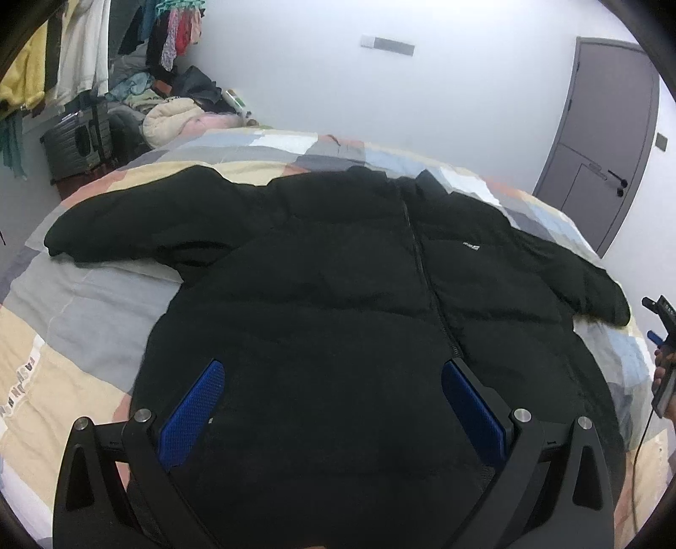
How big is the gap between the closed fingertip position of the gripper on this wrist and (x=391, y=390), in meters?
0.081

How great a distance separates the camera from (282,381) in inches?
7.14

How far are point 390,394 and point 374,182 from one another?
388mm

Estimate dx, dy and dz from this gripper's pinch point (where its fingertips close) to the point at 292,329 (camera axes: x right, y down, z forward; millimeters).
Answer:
(-34, 5, 88)

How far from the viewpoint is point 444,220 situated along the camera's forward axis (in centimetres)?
40.5

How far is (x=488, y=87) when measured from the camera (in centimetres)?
113.6

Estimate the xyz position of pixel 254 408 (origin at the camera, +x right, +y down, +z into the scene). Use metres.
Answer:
(-0.055, 0.089, 0.163)

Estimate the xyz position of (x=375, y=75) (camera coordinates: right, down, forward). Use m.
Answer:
(0.279, -1.347, 1.275)

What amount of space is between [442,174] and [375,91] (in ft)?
3.700

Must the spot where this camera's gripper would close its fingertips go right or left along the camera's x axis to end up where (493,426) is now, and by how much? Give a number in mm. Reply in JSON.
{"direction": "right", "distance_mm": 52}

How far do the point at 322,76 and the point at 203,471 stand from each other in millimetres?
1914

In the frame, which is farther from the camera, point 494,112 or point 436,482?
point 494,112

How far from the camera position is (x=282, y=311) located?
23.3 centimetres

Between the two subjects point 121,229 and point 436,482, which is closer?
point 436,482

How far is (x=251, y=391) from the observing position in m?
0.173

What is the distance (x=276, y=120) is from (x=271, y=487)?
1974 mm

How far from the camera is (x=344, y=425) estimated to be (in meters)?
0.157

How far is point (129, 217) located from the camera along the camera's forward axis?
0.262m

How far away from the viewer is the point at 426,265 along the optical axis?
32.7 centimetres

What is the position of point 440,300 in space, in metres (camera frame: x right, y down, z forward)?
(0.124, 0.021, 0.280)

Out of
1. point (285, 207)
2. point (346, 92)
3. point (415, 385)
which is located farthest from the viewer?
point (346, 92)

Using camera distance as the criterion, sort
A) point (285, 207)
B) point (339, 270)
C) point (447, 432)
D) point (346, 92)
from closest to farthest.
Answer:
point (447, 432)
point (339, 270)
point (285, 207)
point (346, 92)

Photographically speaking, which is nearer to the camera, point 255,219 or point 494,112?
point 255,219

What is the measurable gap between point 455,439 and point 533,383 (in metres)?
0.120

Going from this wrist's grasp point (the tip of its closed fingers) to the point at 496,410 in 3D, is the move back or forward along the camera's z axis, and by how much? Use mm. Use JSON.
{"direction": "back", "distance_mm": 64}

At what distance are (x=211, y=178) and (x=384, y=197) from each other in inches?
11.18

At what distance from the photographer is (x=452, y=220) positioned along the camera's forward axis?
405 millimetres
